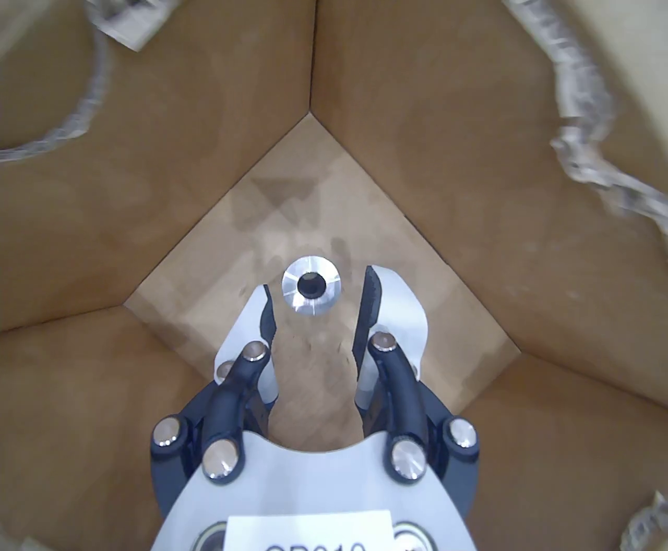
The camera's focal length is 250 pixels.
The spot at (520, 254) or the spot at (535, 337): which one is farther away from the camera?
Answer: The spot at (535, 337)
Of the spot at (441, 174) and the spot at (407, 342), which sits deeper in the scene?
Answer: The spot at (441, 174)
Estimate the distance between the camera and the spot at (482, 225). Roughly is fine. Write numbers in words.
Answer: Fourteen centimetres
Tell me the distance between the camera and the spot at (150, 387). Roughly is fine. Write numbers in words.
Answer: Sixteen centimetres
